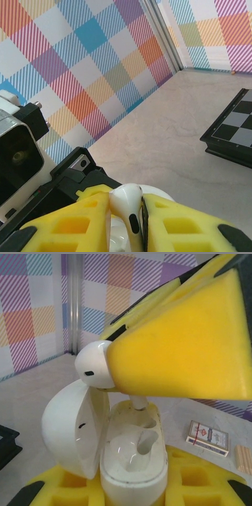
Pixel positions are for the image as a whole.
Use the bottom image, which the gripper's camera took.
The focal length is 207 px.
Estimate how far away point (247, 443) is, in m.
0.482
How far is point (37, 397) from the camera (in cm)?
51.7
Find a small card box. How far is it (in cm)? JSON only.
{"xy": [207, 438], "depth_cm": 44.9}
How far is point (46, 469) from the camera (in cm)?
35.2
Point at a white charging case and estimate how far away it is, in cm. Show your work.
Location: (134, 469)
Endpoints: (42, 423), (167, 466)
Size in the image = √((167 - 42)² + (466 - 423)²) = 132 px
Physical size ≈ 3.7 cm
Depth = focal length × physical size / size in the image = 207 × 3.7 / 132 = 5.8 cm
